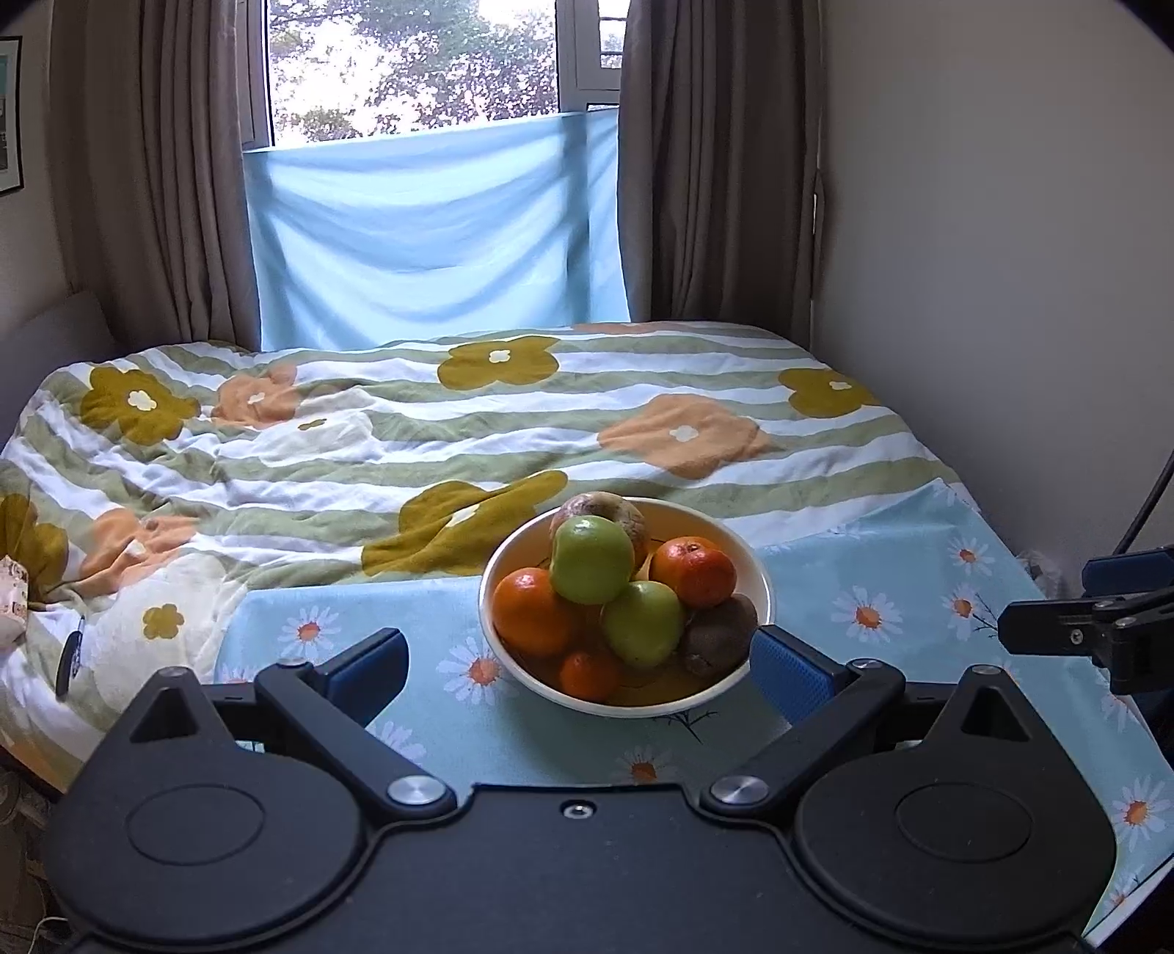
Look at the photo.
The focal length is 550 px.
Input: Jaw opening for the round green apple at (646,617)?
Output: around 5 cm
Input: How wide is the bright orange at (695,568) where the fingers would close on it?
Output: around 4 cm
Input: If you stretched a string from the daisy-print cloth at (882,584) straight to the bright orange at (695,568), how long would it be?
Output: around 20 cm
